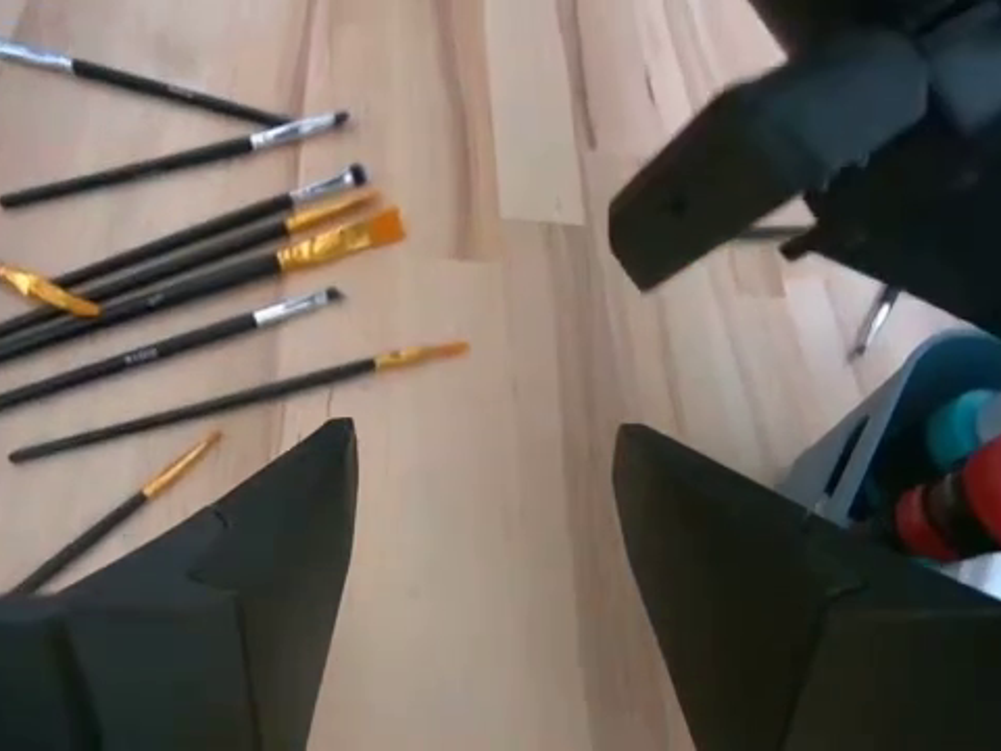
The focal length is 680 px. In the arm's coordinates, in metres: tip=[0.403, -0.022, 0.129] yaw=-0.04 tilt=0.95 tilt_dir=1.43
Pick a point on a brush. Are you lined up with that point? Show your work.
Brush: at (372, 232)
Where the gripper would land if it went straight down: (405, 660)
Error right in the picture ≈ -0.023 m
Error up in the picture ≈ 0.168 m
Picture right, in the arm's axes = (cos(yaw), sin(yaw)) = (cos(-0.04), sin(-0.04)) = (0.999, -0.040)
Picture up, in the arm's axes = (-sin(yaw), cos(yaw)) = (0.040, 0.999)
Move = error right · picture right + error up · picture up = -0.023 · (0.999, -0.040) + 0.168 · (0.040, 0.999) = (-0.016, 0.169) m
Goal = tip + move = (0.403, -0.022) + (-0.016, 0.169) = (0.387, 0.147) m
Length of the move = √((-0.016)² + 0.169²) = 0.170 m
Lined up (within 0.02 m)? 0.170 ≥ 0.02, so no
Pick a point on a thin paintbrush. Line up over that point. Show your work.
Thin paintbrush: at (30, 282)
Where the gripper would land if it went straight down: (405, 660)
Error right in the picture ≈ -0.148 m
Error up in the picture ≈ 0.122 m
Picture right, in the arm's axes = (cos(yaw), sin(yaw)) = (cos(-0.04), sin(-0.04)) = (0.999, -0.040)
Picture up, in the arm's axes = (-sin(yaw), cos(yaw)) = (0.040, 0.999)
Move = error right · picture right + error up · picture up = -0.148 · (0.999, -0.040) + 0.122 · (0.040, 0.999) = (-0.143, 0.128) m
Goal = tip + move = (0.403, -0.022) + (-0.143, 0.128) = (0.260, 0.106) m
Length of the move = √((-0.143)² + 0.128²) = 0.192 m
Lined up before the move (within 0.02 m)? 0.192 ≥ 0.02, so no
